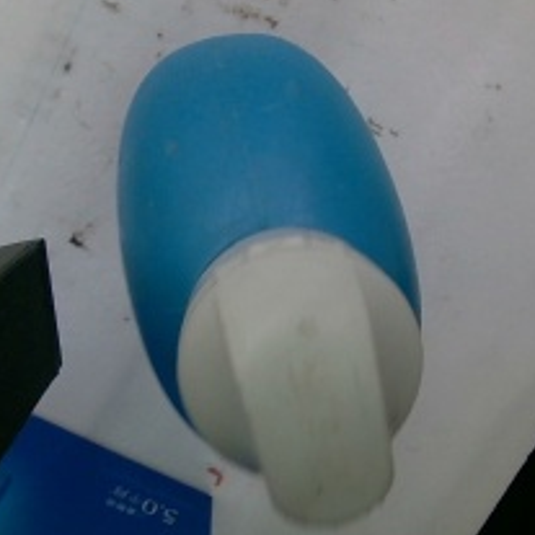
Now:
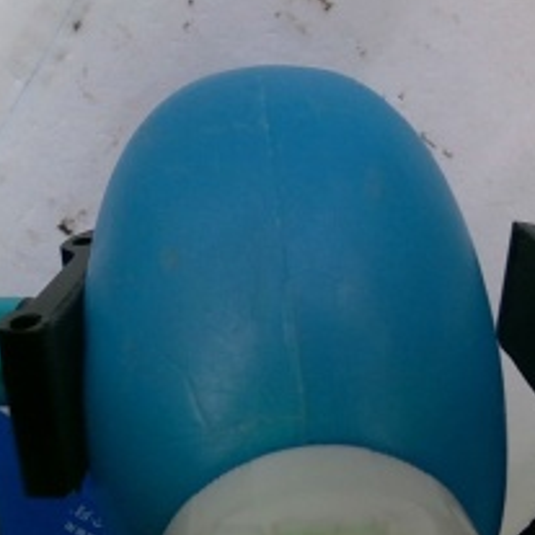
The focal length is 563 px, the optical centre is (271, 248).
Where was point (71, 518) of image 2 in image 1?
[110, 495]
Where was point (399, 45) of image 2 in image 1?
[338, 47]
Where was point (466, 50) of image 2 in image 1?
[394, 44]
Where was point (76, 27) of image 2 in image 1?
[67, 68]
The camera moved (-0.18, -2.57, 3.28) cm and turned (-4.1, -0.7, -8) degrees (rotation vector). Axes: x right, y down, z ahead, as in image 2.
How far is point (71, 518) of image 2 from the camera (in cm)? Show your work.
Same point in image 1: (110, 495)
Lens distortion: small
Corrected for the turn = (110, 495) rotated by (4.1, 0.7, 8) degrees = (93, 424)
Parallax in y = 424 - 518 = -94 px
Pixels from centre = 424 - 248 = 176 px
Depth = (focal length × move down - pixels from centre × move ahead) / parallax = (563 × (-2.57) - 176 × 3.28) / (-94) = (-1446.91 - 577.28) / (-94) = -2024.19 / (-94) = 21.5 cm
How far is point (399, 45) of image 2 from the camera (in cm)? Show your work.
Same point in image 1: (338, 47)
Lens distortion: small
Corrected for the turn = (338, 47) rotated by (4.1, 0.7, 8) degrees = (378, 12)
Parallax in y = 12 - 45 = -33 px
Pixels from centre = 12 - 248 = -236 px
Depth = (focal length × move down - pixels from centre × move ahead) / parallax = (563 × (-2.57) - (-236) × 3.28) / (-33) = (-1446.91 - (-774.08)) / (-33) = -672.83 / (-33) = 20.4 cm
